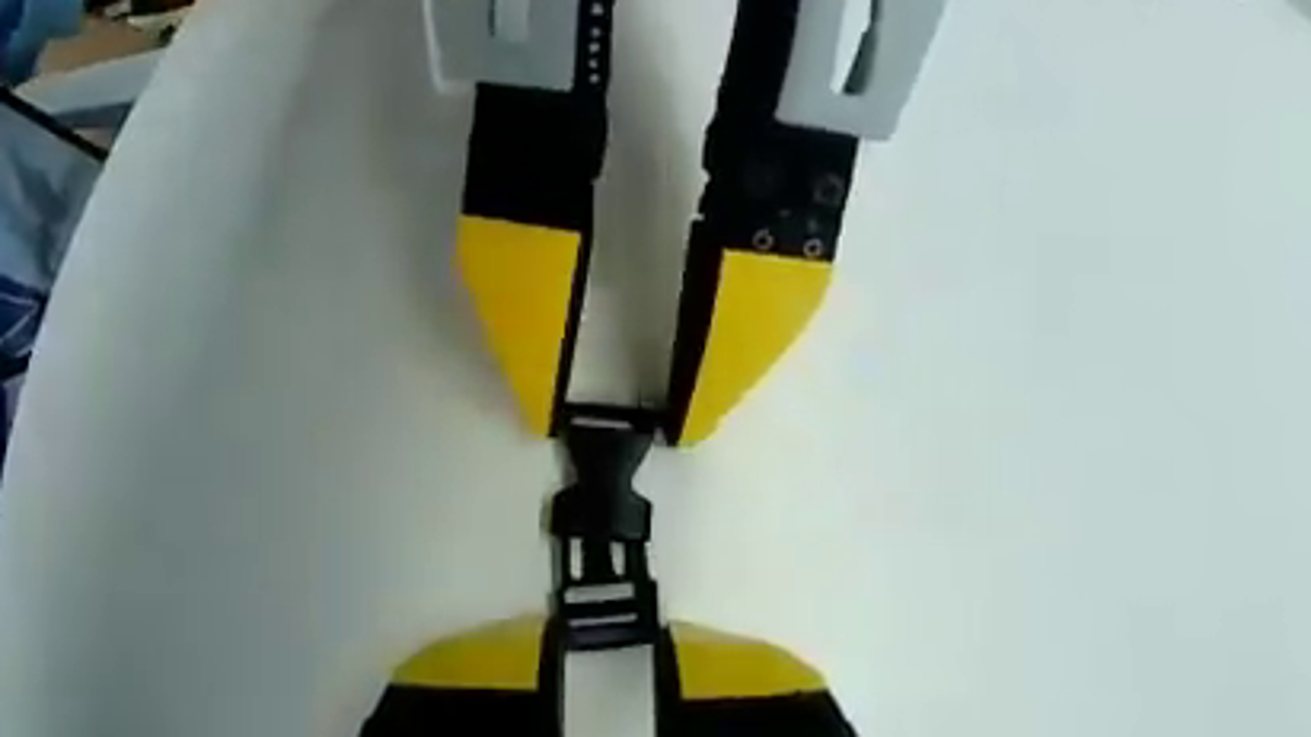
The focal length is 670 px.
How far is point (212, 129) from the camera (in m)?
0.16
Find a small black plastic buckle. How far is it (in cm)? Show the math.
Pixel: (604, 607)
Edge pixels: (604, 406), (604, 646)
Size in pixels = 646 - 406 = 240 px
Real size ≈ 5.0 cm
Depth = focal length · real size / size in pixels = 670 · 5.0 / 240 = 14.0 cm
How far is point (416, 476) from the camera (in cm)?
13.4
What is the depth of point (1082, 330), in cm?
16.7
